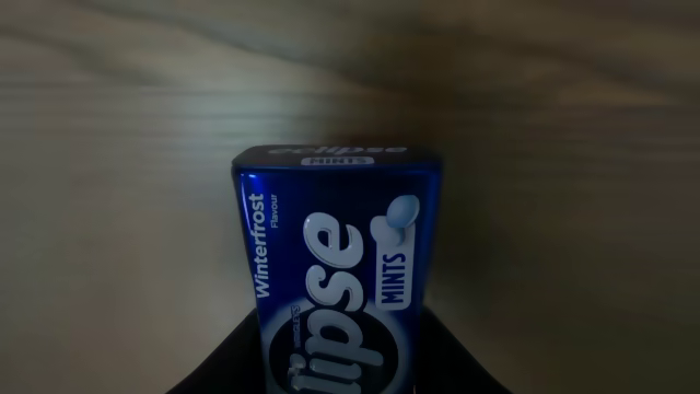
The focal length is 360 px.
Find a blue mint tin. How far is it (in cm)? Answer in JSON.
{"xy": [340, 273], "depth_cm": 6.5}
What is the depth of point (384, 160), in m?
0.064
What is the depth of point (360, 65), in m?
0.125
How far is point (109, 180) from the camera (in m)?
0.135
